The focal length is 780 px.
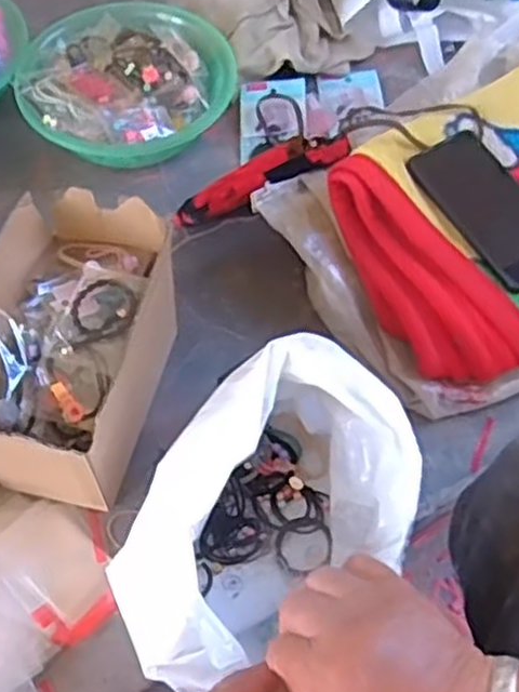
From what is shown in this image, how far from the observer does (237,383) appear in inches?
23.68

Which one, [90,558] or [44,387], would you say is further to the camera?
[90,558]

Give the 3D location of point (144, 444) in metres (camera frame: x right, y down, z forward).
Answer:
(-0.108, 0.093, 0.717)

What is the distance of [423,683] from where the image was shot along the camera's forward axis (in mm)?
355

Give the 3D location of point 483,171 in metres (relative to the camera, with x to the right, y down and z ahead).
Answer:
(0.215, -0.167, 0.784)

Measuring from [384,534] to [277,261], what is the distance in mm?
330

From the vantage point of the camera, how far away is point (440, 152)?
0.790 m

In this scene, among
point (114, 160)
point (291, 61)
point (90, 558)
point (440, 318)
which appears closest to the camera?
point (90, 558)

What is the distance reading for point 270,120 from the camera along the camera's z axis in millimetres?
915

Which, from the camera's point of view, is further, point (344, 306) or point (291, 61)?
point (291, 61)

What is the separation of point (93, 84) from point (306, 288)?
1.073 ft

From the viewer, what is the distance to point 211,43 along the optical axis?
0.914 metres

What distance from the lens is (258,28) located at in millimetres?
950

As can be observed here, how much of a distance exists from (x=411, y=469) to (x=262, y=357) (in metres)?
0.146

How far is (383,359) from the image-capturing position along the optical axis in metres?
0.748

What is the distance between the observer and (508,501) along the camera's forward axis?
0.497m

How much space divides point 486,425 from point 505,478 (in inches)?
9.32

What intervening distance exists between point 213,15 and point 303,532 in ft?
2.151

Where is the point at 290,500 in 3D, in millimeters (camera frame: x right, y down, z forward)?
(27, 137, 687)

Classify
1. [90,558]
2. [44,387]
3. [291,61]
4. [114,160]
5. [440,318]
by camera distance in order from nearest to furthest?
[44,387] → [90,558] → [440,318] → [114,160] → [291,61]

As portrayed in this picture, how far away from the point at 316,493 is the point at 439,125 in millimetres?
386

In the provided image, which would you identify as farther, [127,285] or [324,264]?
[324,264]

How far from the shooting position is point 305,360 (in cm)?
60.8
